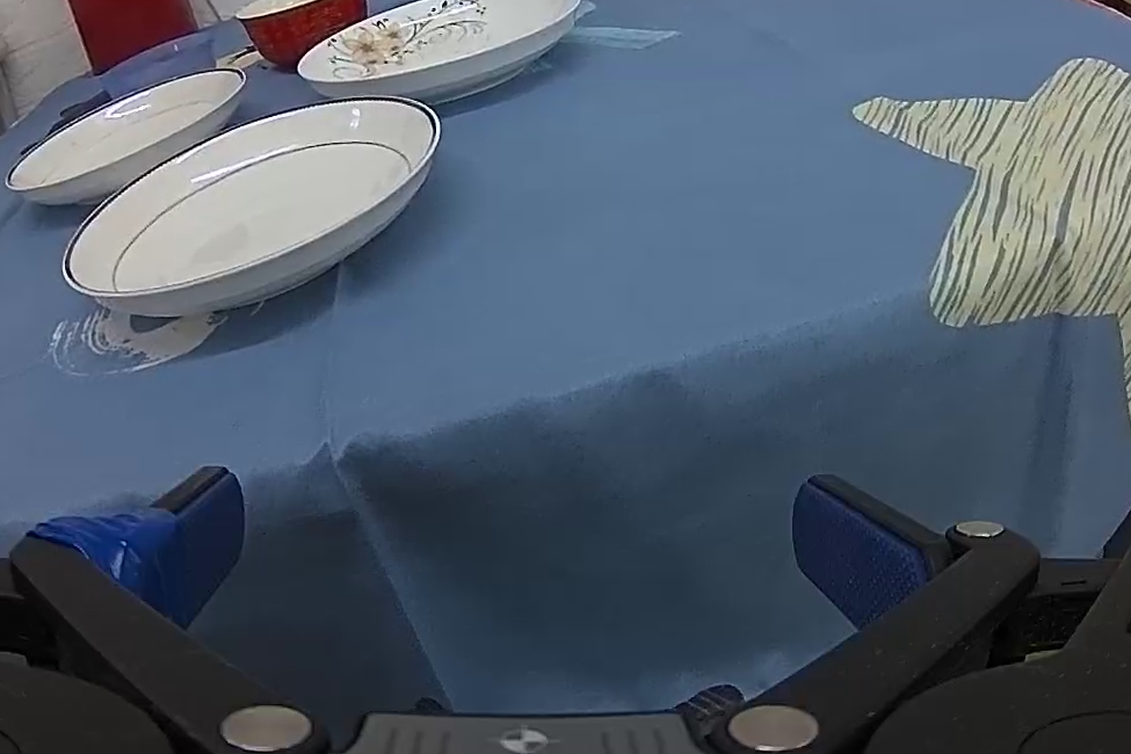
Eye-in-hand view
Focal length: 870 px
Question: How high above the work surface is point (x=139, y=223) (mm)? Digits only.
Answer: 15

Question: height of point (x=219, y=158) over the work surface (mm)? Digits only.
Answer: 22

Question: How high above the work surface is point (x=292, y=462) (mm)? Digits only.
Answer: 0

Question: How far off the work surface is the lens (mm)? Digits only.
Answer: 156

